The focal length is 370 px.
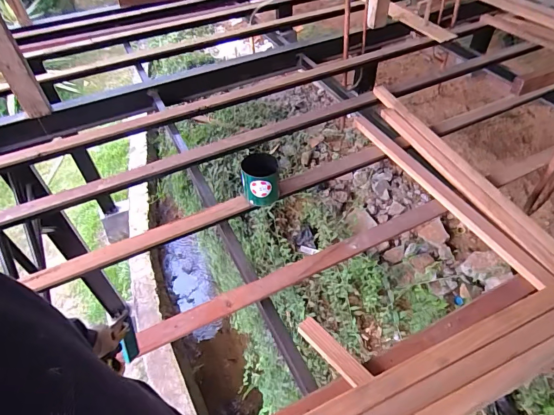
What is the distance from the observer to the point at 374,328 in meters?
2.543

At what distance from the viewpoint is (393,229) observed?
1.818 metres

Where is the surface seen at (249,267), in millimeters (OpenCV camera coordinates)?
(-136, 297, 1805)

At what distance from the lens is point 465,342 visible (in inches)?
51.00

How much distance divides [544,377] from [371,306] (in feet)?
3.492

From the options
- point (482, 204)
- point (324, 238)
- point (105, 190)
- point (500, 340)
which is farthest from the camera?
point (324, 238)

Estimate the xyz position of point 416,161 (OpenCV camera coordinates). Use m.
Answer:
(0.815, -0.270, 2.150)

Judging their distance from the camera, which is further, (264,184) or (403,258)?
(403,258)

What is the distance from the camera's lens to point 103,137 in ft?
8.708

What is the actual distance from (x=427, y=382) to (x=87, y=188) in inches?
78.03

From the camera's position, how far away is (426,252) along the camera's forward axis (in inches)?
108.31

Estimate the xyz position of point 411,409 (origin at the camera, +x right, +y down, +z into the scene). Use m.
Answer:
(0.423, 0.634, 1.153)

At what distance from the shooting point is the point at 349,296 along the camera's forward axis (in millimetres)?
2673

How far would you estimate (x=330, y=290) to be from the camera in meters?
2.734

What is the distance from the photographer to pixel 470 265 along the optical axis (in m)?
2.543

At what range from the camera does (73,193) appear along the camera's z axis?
6.948 feet

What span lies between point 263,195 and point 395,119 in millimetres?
1110

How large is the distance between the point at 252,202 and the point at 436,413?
3.912 feet

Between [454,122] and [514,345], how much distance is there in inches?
60.53

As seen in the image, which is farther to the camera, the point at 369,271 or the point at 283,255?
the point at 283,255

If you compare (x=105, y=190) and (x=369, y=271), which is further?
(x=369, y=271)

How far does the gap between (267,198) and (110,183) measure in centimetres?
95.6

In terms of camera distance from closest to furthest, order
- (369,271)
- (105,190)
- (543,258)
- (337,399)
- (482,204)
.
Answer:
(337,399) → (543,258) → (482,204) → (105,190) → (369,271)
